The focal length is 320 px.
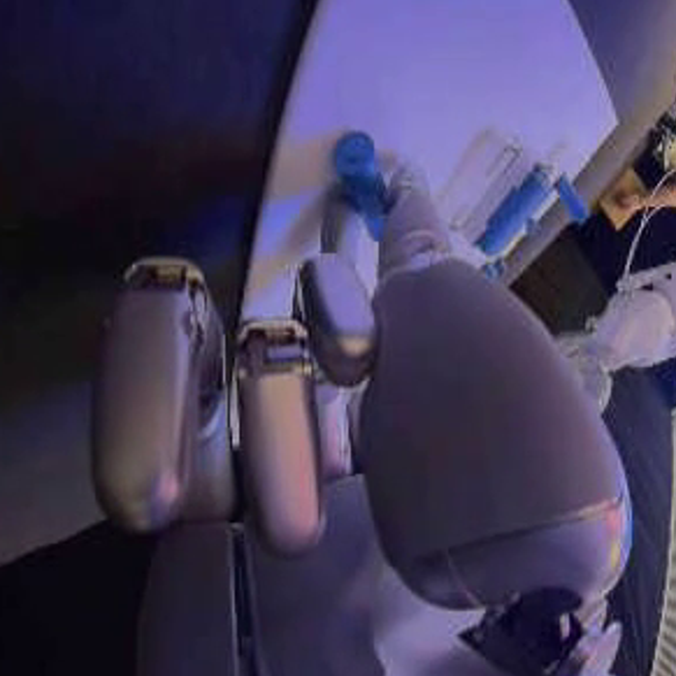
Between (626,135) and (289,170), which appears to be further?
(626,135)

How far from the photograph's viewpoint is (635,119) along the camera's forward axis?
257mm

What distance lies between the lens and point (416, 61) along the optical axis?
0.275 feet

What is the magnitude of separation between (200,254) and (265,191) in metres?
0.033

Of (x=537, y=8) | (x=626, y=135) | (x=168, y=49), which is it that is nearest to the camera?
(x=168, y=49)

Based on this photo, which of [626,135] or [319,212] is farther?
[626,135]

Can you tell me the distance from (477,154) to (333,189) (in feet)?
0.281

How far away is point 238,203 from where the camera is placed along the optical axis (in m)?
0.103

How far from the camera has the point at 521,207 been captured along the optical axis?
0.163 m

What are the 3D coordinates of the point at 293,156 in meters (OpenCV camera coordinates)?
(-0.016, -0.047, 0.095)

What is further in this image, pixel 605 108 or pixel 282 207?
pixel 605 108

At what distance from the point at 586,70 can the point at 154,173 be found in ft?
0.768

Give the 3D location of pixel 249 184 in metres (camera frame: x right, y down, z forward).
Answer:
(-0.031, -0.040, 0.099)

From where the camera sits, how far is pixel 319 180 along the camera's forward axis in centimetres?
10.9

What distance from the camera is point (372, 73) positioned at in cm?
8.2

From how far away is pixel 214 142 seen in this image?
80mm

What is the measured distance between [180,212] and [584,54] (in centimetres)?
21.7

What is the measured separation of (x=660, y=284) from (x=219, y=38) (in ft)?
1.694

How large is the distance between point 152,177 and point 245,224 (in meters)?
0.040

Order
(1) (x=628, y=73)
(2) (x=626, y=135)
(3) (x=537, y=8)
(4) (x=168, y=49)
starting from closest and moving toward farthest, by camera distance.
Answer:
1. (4) (x=168, y=49)
2. (3) (x=537, y=8)
3. (1) (x=628, y=73)
4. (2) (x=626, y=135)

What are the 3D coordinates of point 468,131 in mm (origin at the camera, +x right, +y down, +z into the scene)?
(60, -79, 125)

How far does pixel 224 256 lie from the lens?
120 mm

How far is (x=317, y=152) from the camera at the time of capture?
9.8cm
